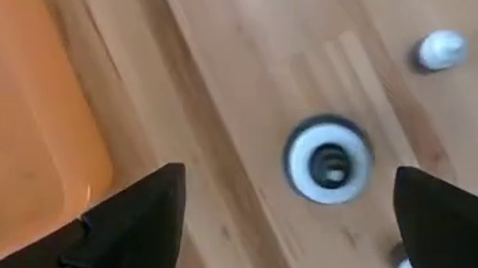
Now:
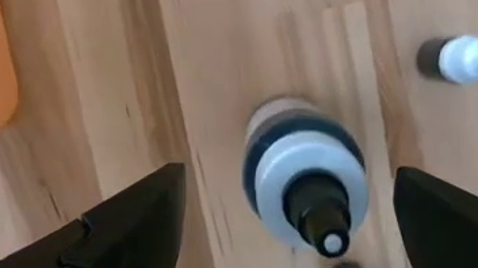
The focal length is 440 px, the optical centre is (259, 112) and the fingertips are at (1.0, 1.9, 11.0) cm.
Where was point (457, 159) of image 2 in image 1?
[466, 132]
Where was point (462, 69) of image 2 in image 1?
[437, 58]
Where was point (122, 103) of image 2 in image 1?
[190, 154]
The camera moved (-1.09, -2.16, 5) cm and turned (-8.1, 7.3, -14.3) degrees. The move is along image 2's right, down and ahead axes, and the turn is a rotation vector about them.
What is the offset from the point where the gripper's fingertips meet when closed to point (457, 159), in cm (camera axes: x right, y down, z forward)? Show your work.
Same point in image 1: (466, 132)
Lens distortion: small
Corrected for the turn = (466, 132) rotated by (8.1, -7.3, 14.3) degrees = (398, 112)
Disparity in x = 398 − 457 = -59 px
Pixels from centre = 398 − 259 = 139 px
Depth = (focal length × move right − pixels from centre × move ahead) ÷ disparity = (440 × (-1.09) − 139 × 5) ÷ (-59) = (-479.6 − 695) ÷ (-59) = -1174.6 ÷ (-59) = 19.9 cm
Right of the camera = (x − centre x) × depth ÷ focal length = (457 − 259) × 19.9 ÷ 440 = 9.0 cm
Down from the camera = (y − centre y) × depth ÷ focal length = (159 − 112) × 19.9 ÷ 440 = 2.1 cm
Offset = (right, down, depth) − fingertips = (9.0, 2.1, 19.9) − (1.0, 1.9, 11.0) = (8.0, 0.2, 8.9) cm
Between the fingers? no
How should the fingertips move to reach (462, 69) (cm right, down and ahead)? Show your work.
Same point in image 1: (437, 58)
Lens distortion: small
Corrected for the turn = (437, 58) rotated by (8.1, -7.3, 14.3) degrees = (393, 36)
Disparity in x = 393 − 462 = -69 px
Pixels from centre = 393 − 259 = 134 px
Depth = (focal length × move right − pixels from centre × move ahead) ÷ disparity = (440 × (-1.09) − 134 × 5) ÷ (-69) = (-479.6 − 670) ÷ (-69) = -1149.6 ÷ (-69) = 16.7 cm
Right of the camera = (x − centre x) × depth ÷ focal length = (462 − 259) × 16.7 ÷ 440 = 7.7 cm
Down from the camera = (y − centre y) × depth ÷ focal length = (69 − 112) × 16.7 ÷ 440 = -1.6 cm
Offset = (right, down, depth) − fingertips = (7.7, -1.6, 16.7) − (1.0, 1.9, 11.0) = (6.7, -3.5, 5.7) cm
Between the fingers? no
